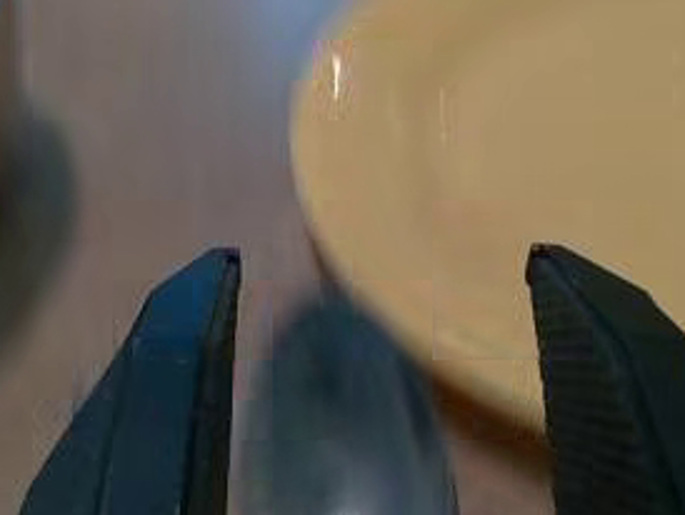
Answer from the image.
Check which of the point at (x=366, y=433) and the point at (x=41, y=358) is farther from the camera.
Of the point at (x=366, y=433) and the point at (x=41, y=358), the camera is farther from the point at (x=41, y=358).
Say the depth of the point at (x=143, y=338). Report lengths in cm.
The point at (x=143, y=338) lies at roughly 8.5 cm from the camera.
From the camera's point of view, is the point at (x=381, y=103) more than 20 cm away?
Yep
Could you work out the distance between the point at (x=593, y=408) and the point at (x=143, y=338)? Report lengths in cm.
The distance separating the point at (x=593, y=408) and the point at (x=143, y=338) is roughly 3.9 cm.
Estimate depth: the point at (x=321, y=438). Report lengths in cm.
The point at (x=321, y=438) sits 17.7 cm from the camera.
